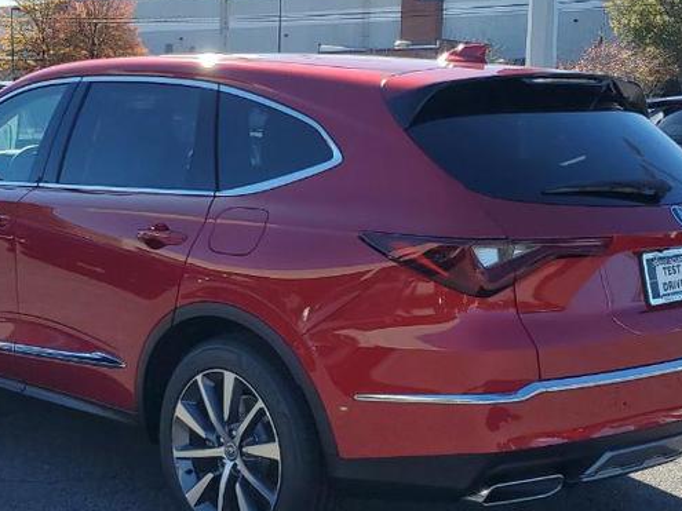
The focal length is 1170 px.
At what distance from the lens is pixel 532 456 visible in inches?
138

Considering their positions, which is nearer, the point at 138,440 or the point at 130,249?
the point at 130,249

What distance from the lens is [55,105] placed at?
5001 millimetres

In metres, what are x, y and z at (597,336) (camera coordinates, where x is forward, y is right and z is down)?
(3.59, 0.78, 0.25)

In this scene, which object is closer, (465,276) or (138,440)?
(465,276)

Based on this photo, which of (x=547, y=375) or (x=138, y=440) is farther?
(x=138, y=440)

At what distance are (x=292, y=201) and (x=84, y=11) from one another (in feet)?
230

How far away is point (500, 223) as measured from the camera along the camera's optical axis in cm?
350

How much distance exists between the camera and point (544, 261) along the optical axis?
352 centimetres

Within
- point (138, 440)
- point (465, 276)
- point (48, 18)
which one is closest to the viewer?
point (465, 276)

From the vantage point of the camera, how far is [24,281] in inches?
190

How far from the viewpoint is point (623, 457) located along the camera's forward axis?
145 inches

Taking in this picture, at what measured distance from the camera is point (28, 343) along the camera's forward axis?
15.9 feet

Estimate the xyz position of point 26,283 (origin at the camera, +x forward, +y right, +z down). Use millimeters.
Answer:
(4802, -1306, 114)

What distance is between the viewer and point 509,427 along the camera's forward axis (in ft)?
11.4

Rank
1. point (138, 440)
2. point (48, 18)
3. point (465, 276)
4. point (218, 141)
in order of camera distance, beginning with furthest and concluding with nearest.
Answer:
point (48, 18) > point (138, 440) > point (218, 141) > point (465, 276)

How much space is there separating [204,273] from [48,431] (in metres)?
1.97

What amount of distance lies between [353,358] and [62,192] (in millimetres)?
1700

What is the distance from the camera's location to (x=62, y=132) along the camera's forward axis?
488cm

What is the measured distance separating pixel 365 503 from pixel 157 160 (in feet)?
5.27

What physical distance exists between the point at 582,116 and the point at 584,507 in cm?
161

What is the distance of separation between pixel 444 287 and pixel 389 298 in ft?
0.58

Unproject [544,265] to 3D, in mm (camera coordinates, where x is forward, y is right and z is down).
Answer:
(3524, 609, 29)
